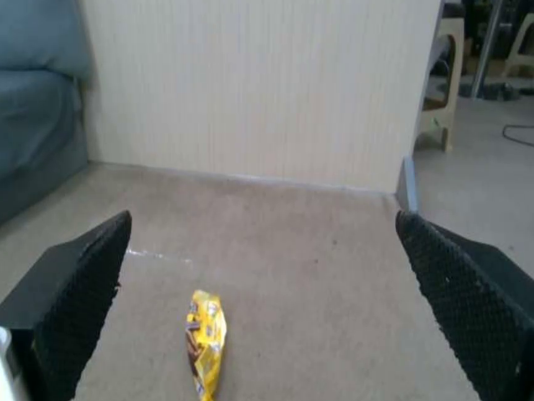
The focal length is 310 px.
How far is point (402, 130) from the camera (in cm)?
96.0
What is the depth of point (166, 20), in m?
1.003
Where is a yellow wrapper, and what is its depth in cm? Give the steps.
Position in the image: (206, 323)
Edges: (187, 348), (222, 348)
Span in pixels = 222 - 187 = 35 px
Actual span ≈ 6.8 cm
Depth = focal length · actual span / span in pixels = 310 · 6.8 / 35 = 60.2 cm
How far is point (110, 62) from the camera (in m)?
1.111
